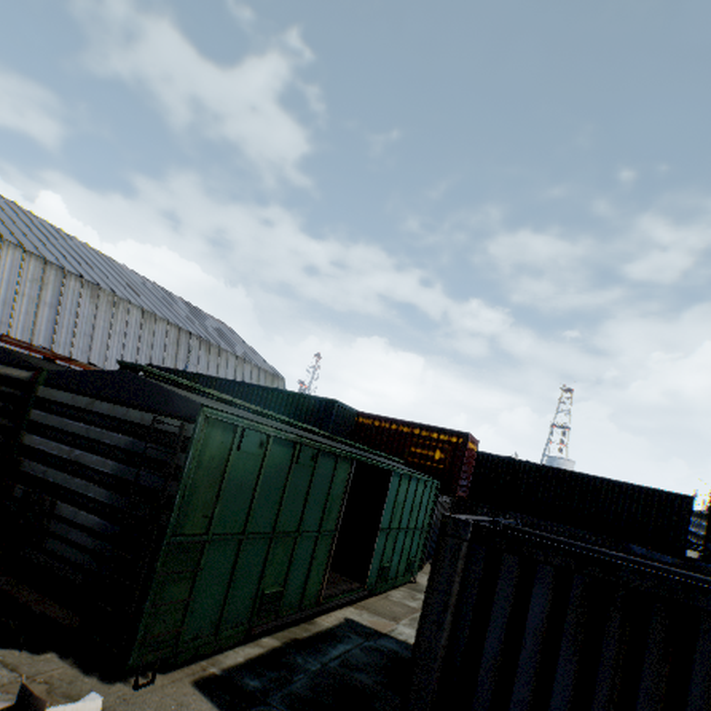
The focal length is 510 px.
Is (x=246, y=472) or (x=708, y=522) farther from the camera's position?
(x=708, y=522)

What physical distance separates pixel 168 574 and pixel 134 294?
137ft

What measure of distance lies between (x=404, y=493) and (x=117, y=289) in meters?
34.2

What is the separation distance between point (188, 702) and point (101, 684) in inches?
41.6

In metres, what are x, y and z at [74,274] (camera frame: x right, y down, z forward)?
(-19.69, -5.47, 35.12)

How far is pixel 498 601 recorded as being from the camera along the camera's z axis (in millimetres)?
4543

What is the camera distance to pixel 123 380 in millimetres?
6980

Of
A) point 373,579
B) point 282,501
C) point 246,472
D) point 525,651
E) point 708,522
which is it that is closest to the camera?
point 525,651

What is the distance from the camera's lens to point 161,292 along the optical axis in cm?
5381

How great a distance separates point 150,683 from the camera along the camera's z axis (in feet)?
19.3

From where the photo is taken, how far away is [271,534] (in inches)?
316

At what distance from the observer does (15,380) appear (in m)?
7.92

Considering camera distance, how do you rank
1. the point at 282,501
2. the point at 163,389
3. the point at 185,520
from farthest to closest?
the point at 282,501
the point at 163,389
the point at 185,520

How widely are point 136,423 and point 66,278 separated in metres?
33.1

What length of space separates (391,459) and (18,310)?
88.5 ft

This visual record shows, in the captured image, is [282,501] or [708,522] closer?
[282,501]

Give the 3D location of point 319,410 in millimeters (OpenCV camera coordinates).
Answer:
(-1706, 2635, 23349)

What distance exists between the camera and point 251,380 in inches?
2131

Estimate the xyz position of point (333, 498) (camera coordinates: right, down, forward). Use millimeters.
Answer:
(-453, 2921, 10090)

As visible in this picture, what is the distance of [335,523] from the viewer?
406 inches

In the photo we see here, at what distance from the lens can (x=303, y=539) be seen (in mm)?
9145

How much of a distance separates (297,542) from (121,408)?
3.99 metres

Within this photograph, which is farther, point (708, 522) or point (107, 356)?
point (107, 356)
